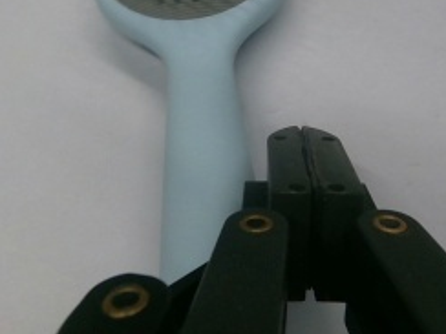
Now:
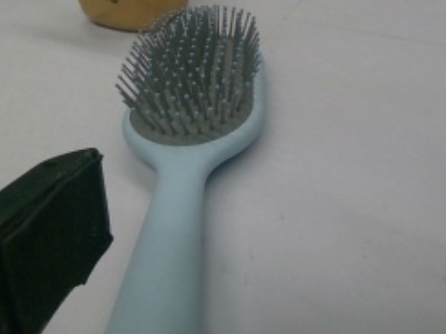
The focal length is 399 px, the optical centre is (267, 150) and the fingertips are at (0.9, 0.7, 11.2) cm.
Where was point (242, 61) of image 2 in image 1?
out of view
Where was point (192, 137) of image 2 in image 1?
[203, 5]
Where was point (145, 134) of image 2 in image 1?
[132, 4]
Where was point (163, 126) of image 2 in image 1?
out of view
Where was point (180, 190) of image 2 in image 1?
[203, 83]
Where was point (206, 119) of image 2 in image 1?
out of view
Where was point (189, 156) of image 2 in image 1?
[202, 33]
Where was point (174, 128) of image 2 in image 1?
out of view
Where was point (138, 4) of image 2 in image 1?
out of view
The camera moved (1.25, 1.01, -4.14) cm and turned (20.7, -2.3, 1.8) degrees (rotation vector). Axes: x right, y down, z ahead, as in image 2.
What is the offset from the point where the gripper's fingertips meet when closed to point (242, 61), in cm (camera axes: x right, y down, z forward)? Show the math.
Match in image 1: out of view, so can't triangulate
Estimated depth ≈ 21.1 cm
Right of the camera = (x − centre x) × depth / focal length = (242 − 267) × 21.1 / 399 = -1.3 cm
Down from the camera = (y − centre y) × depth / focal length = (61 − 150) × 21.1 / 399 = -4.7 cm
From the fingertips = (right, down, depth) − fingertips = (-1.3, -4.7, 21.1) − (0.9, 0.7, 11.2) = (-2.2, -5.4, 9.9) cm
Would closing now pinch that exact spot? no
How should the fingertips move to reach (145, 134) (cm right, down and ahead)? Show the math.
Match in image 1: (132, 4)
Lens distortion: small
Without the rotation = (132, 4) rotated by (-20.7, 2.3, -1.8) degrees = (155, 159)
Disparity in y = 159 − 134 = 25 px
Pixels from centre = 159 − 150 = 9 px
Depth = (focal length × move down − pixels from centre × move ahead) / disparity = (399 × 1.01 − 9 × (-4.14)) / 25 = (402.99 − (-37.26)) / 25 = 440.25 / 25 = 17.6 cm
Right of the camera = (x − centre x) × depth / focal length = (145 − 267) × 17.6 / 399 = -5.4 cm
Down from the camera = (y − centre y) × depth / focal length = (134 − 150) × 17.6 / 399 = -0.7 cm
From the fingertips = (right, down, depth) − fingertips = (-5.4, -0.7, 17.6) − (0.9, 0.7, 11.2) = (-6.3, -1.4, 6.4) cm
Would closing now pinch that exact spot? no
